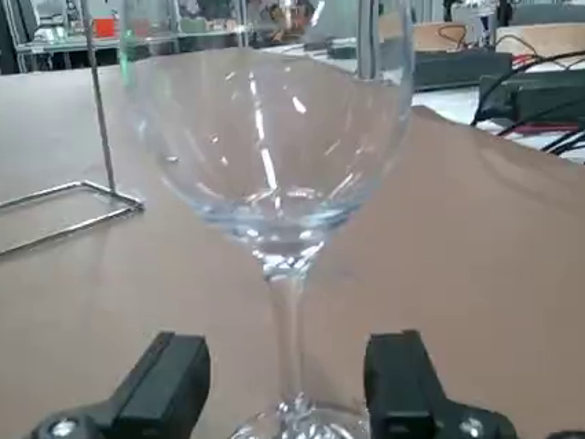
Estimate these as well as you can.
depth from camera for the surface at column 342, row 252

368 mm

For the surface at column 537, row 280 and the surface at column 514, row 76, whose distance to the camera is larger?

the surface at column 514, row 76

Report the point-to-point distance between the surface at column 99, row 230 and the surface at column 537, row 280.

329 mm

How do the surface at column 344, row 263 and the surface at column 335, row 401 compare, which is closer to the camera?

the surface at column 335, row 401

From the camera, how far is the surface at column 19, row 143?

763 mm

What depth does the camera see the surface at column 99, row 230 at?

439 mm

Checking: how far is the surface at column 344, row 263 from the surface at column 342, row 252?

17 mm

